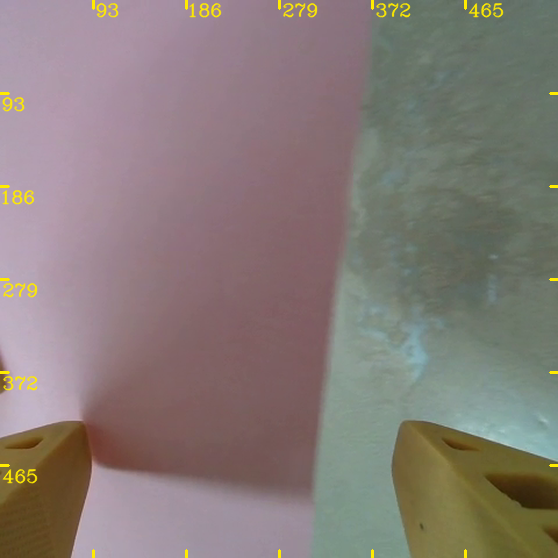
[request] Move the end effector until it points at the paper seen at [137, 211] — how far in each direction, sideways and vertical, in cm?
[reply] Translate 1.8 centimeters to the left and 4.7 centimeters up.
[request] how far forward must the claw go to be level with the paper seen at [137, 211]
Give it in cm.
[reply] Around 0.8 centimeters forward.
